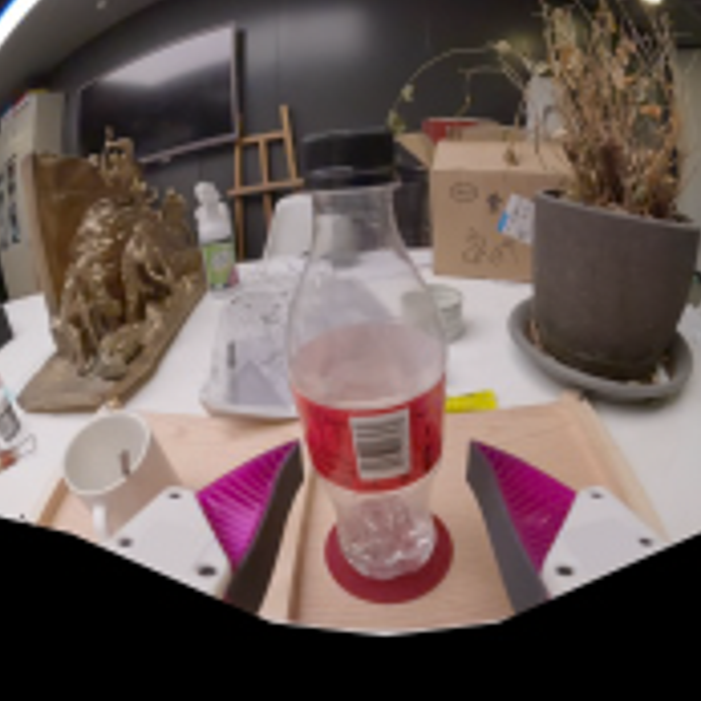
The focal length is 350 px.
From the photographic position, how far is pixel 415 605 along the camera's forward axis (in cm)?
18.0

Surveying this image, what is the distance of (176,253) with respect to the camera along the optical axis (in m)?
0.669

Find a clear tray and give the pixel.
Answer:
(257, 350)

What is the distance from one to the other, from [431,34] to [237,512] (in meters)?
2.567

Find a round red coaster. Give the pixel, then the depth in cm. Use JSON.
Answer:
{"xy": [386, 589], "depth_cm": 19.2}

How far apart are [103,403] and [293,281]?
0.437m

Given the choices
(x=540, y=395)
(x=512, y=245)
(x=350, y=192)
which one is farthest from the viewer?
(x=512, y=245)

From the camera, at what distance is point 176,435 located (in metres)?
0.344

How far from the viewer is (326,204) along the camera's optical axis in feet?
0.343

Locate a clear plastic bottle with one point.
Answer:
(370, 370)

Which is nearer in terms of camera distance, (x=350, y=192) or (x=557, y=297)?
(x=350, y=192)

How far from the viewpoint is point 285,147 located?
1.972 meters

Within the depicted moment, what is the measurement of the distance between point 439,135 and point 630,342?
1668 mm

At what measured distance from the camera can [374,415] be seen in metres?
0.116

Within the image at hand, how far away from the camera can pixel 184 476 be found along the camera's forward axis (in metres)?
0.295

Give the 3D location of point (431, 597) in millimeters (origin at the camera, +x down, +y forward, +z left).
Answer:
(164, 184, -47)

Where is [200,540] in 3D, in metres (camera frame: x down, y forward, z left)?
(0.053, 0.079, 0.042)

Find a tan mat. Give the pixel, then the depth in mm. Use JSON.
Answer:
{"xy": [322, 585], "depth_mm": 201}

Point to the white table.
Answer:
(682, 463)

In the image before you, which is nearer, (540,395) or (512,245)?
(540,395)

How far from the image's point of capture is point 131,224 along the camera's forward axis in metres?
0.506

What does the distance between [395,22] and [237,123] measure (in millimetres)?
1238

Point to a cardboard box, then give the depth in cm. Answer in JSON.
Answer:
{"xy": [496, 196], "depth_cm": 55.1}
